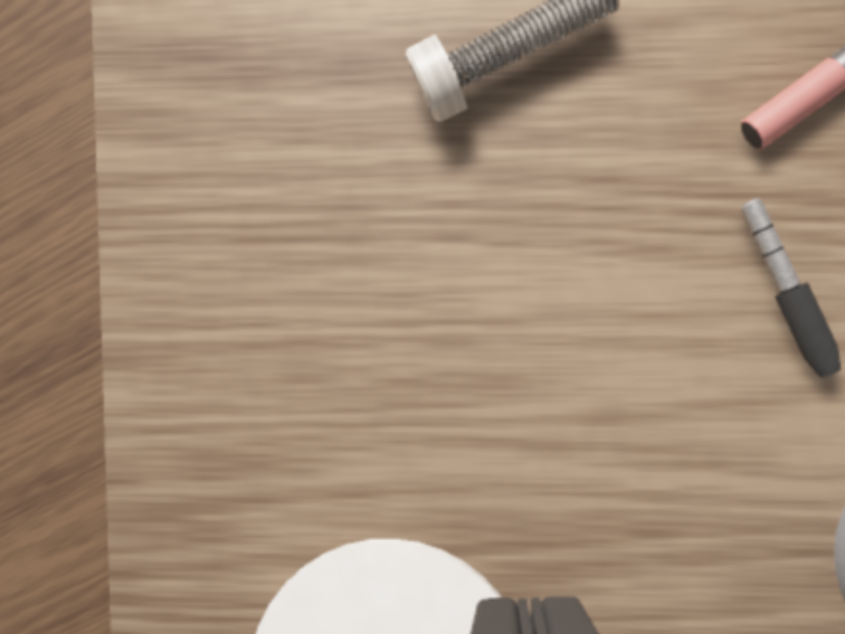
The plug is at a depth of 0.213m.
In the gripper's frame, the point at (576, 178) sits relative to its pointing line, up or down, at 0.105m up.
The bolt sits 0.160m from the gripper's fingertips.
For a straight-on approach to the plug, shift the end effector 0.085m to the right and 0.068m up.
To line the gripper up with the battery, it should move 0.089m to the right and 0.128m up.
To center on the point at (576, 178), the arm must translate right.
